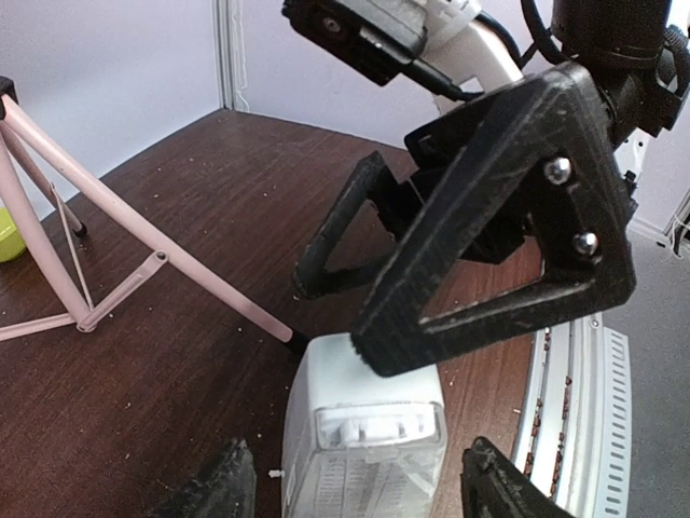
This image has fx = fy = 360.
In camera coordinates, the point at <45, 391> has a depth of 0.256 m.
The distance from the camera to the point at <279, 353> is 0.322 m.
The segment joining the point at <279, 353> and the point at <547, 298> has a length of 0.275 m.
